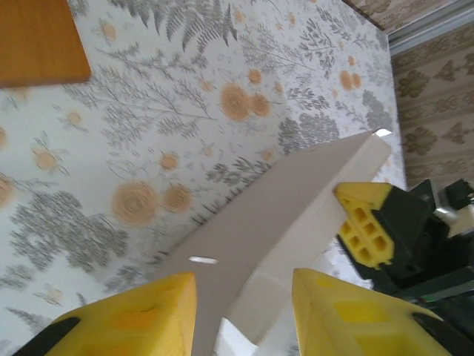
Please report the left/right offset of the wooden board at <41, 51> from the gripper. [cm] Tell me briefly. -> 15.2 cm left, approximately.
How far are you from the floral cloth at <121, 161>? Measure from the fingertips. [cm] Tell me briefly. -> Roughly 20.6 cm.
Hand frame: the wooden board at <41, 51>'s up/down offset from the tool axis? [cm] Answer in a sentence. -> It's 6.4 cm up.
I want to know how far the wooden board at <41, 51> is from the camera. [cm] Tell me briefly. -> Somewhere near 21.6 cm.
